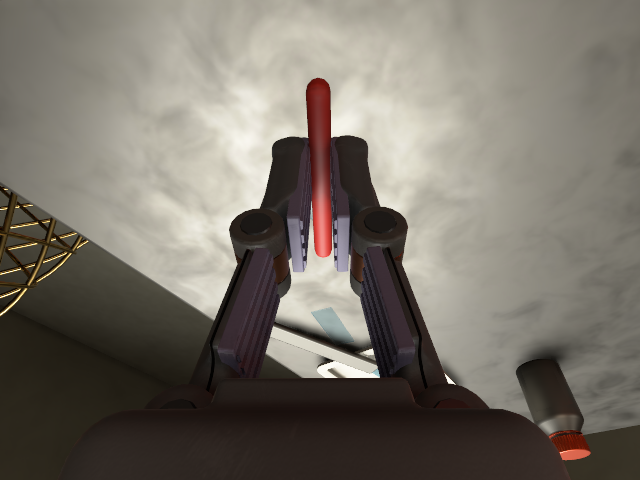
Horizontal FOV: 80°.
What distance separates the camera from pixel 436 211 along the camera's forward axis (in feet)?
1.20

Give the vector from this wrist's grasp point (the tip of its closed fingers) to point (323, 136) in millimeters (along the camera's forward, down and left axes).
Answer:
(-5, -17, -1)

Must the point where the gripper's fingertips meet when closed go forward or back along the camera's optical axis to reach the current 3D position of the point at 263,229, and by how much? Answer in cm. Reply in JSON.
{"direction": "back", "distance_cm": 3.5}

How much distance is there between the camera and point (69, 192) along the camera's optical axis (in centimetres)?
35.4

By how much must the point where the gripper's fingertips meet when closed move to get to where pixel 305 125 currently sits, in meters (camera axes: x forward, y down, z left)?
(0.169, -0.073, 0.012)

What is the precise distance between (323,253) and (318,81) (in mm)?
75

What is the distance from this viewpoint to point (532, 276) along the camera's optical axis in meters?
0.43

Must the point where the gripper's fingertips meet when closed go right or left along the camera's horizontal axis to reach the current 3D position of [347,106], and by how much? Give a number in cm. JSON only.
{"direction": "right", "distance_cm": 2.1}

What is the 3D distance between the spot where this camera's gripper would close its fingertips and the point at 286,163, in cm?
1.7

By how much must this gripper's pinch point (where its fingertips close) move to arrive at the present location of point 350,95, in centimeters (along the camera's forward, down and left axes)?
(15.2, -9.0, -2.3)

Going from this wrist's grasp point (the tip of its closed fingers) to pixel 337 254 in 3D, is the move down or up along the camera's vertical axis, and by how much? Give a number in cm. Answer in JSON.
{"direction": "down", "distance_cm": 2.3}

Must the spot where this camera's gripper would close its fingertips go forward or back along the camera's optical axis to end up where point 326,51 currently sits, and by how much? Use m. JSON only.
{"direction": "forward", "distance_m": 0.130}

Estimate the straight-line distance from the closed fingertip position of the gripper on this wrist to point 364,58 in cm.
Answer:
17.5

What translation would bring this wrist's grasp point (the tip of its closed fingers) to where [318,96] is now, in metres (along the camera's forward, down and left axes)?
(-0.015, -0.027, 0.001)

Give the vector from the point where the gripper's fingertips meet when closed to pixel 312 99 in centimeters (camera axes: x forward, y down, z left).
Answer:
(-1.4, -2.6, 0.3)

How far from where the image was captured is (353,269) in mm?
111

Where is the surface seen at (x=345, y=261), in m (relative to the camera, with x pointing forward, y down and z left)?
(0.119, 0.007, -0.008)

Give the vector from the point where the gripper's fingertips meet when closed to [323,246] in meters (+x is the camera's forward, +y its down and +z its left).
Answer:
(0.032, 0.021, -0.001)
